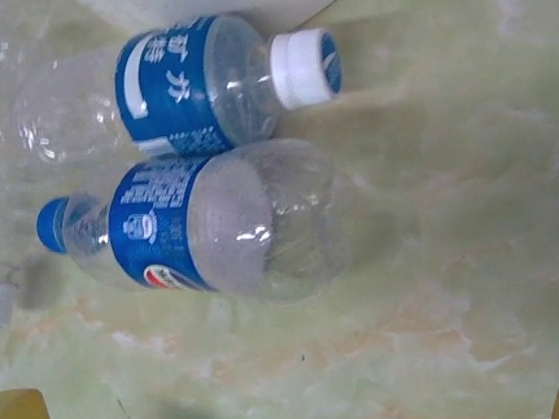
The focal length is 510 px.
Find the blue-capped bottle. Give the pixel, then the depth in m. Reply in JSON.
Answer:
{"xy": [215, 223], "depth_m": 0.178}

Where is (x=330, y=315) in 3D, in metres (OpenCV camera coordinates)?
(0.021, 0.044, 0.210)

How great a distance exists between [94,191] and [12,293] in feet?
0.309

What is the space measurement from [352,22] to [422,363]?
0.160 metres

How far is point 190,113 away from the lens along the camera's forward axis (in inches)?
8.01

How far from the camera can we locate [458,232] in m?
0.195

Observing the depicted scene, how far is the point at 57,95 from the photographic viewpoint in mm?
238

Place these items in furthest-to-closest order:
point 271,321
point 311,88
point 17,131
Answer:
point 17,131, point 271,321, point 311,88

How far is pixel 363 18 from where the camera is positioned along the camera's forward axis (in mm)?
243

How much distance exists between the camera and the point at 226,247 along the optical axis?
17.7cm

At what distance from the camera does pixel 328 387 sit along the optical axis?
20.3cm

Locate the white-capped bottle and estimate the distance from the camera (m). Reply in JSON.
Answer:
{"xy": [196, 81], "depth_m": 0.199}

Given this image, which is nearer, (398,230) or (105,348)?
(398,230)

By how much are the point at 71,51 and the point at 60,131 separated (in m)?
0.133

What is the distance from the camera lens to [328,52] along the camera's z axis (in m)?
0.203

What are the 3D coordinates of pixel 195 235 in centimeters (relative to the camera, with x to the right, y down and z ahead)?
(-3.0, 0.9, 18.1)

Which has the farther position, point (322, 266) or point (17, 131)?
point (17, 131)

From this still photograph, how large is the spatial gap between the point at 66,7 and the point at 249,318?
27.4cm

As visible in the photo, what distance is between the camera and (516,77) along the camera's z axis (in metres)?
0.201
